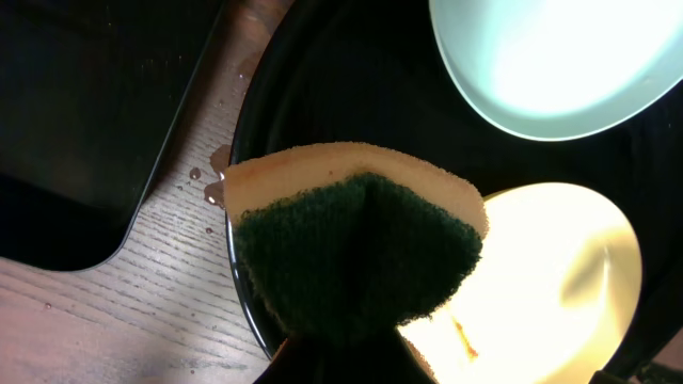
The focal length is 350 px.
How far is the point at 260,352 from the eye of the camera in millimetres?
224

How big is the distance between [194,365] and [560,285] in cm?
25.6

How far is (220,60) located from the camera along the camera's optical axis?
0.574ft

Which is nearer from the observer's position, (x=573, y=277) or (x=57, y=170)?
(x=57, y=170)

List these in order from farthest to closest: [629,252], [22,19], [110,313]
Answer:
[629,252] > [110,313] > [22,19]

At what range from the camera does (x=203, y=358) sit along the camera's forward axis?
8.51 inches

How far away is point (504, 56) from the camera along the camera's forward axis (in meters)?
0.19

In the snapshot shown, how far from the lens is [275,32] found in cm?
15.9

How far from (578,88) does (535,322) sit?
0.546ft

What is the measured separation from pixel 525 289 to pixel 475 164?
0.10 metres

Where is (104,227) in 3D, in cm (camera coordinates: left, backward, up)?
(12.8, -18.2, -1.9)

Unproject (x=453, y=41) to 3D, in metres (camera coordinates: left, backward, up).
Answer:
(-0.056, -0.176, 0.078)

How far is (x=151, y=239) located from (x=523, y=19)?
0.774 feet

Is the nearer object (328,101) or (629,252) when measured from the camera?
(328,101)

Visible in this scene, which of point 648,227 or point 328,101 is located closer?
point 328,101

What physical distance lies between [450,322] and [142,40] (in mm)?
247

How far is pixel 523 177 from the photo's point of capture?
0.746ft

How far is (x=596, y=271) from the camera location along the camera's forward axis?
251mm

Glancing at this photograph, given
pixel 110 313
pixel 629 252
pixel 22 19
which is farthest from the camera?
pixel 629 252

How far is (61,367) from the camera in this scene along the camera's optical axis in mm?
199

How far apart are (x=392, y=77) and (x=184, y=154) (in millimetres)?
120

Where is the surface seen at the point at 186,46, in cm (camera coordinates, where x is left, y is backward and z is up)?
(7.8, -16.9, 7.2)

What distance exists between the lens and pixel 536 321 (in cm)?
25.4
